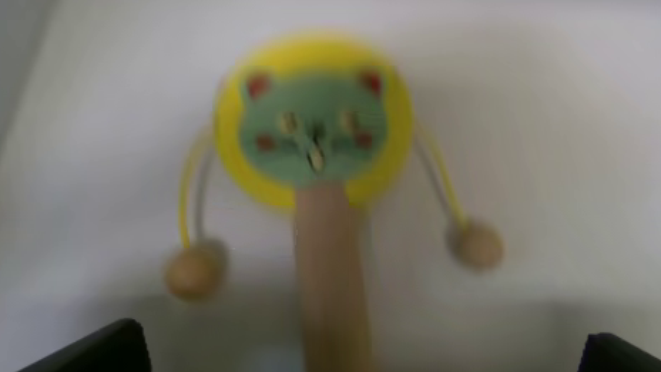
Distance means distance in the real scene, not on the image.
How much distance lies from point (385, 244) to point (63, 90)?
0.106m

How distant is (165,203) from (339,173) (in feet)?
0.158

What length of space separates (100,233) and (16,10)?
2.89 inches

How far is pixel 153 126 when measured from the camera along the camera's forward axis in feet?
0.461

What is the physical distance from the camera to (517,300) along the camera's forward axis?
11.9 cm

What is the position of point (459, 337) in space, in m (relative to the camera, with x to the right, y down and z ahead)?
(0.033, 0.038, 0.116)

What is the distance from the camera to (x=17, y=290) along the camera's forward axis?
0.122 m

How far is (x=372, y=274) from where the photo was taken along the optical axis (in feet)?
0.403

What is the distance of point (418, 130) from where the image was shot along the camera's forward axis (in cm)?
14.0

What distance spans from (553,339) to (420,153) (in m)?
0.062

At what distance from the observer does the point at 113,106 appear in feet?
0.471

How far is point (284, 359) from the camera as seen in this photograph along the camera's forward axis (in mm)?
115

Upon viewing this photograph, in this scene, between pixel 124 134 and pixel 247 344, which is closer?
pixel 247 344

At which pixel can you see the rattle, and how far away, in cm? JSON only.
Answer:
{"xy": [319, 173], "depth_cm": 12.7}

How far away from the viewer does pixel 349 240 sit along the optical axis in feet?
0.398

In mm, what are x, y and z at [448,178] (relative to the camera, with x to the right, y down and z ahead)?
(34, -2, 133)

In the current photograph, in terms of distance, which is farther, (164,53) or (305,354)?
(164,53)
